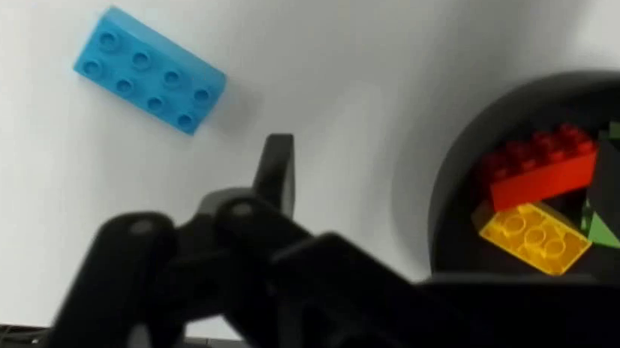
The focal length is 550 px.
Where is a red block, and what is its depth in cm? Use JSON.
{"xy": [541, 179], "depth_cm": 29.2}
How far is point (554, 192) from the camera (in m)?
0.295
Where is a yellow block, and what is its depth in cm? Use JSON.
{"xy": [537, 239], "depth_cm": 31.8}
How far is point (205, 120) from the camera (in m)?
0.300
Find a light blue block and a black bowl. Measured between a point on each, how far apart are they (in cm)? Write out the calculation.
Light blue block: at (151, 73), depth ≈ 27.1 cm
Black bowl: at (485, 120), depth ≈ 29.9 cm
Offset in the image plane ≈ 17.3 cm
Depth offset = 29.9 − 27.1 = 2.8 cm
Distance = √(offset in the image plane² + depth offset²) = √(17.3² + 2.8²) = 17.5 cm
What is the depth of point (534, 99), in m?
0.280
